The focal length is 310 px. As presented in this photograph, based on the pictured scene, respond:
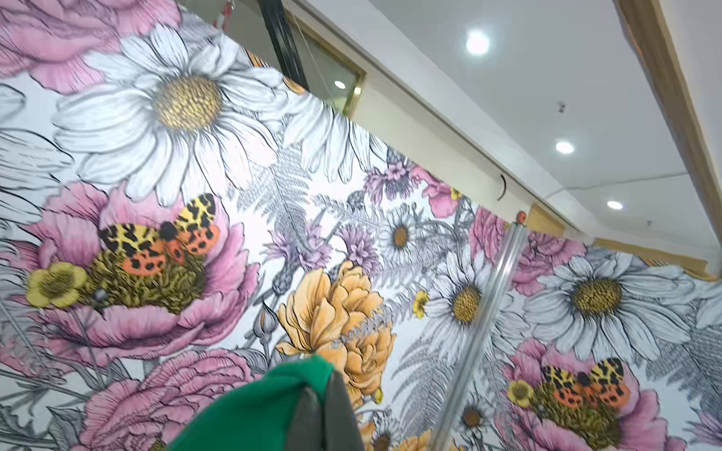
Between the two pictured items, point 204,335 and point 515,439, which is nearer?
point 204,335

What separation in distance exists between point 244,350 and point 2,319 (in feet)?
1.059

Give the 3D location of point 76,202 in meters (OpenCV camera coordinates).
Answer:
(-0.361, -0.027, 0.350)

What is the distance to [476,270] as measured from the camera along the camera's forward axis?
87.2 centimetres

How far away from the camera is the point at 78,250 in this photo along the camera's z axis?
362 millimetres

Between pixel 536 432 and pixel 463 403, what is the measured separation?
0.173m

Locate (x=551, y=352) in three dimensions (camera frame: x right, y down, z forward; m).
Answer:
(0.444, 0.278, 0.797)

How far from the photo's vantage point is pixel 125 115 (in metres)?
0.363

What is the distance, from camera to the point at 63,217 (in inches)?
13.61

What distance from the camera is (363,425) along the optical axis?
75.4 cm

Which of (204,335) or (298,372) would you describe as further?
(204,335)

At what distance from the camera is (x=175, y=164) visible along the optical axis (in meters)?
0.410

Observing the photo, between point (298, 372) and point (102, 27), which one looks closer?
point (298, 372)

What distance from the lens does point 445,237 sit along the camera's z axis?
0.776 meters

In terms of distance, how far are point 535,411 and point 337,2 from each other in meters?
1.762

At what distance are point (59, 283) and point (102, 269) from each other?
0.158 feet

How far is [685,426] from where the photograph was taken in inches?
25.76

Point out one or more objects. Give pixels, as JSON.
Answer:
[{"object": "green fabric", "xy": [237, 442]}]
